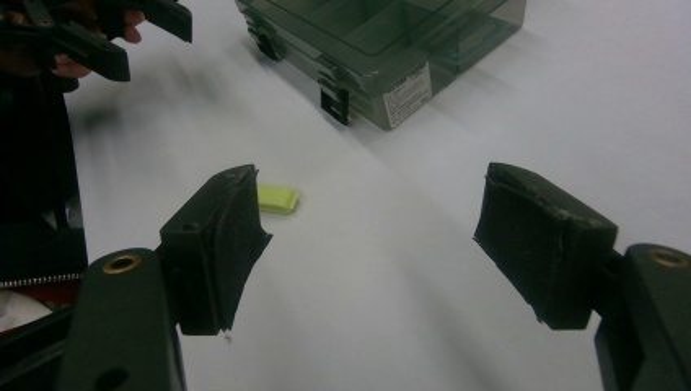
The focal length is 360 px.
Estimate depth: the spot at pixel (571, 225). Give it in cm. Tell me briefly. Depth: 7.0cm.
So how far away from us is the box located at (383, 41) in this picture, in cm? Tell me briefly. Maybe 20.4cm.
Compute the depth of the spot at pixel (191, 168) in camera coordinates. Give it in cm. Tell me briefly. About 26.2cm from the camera.
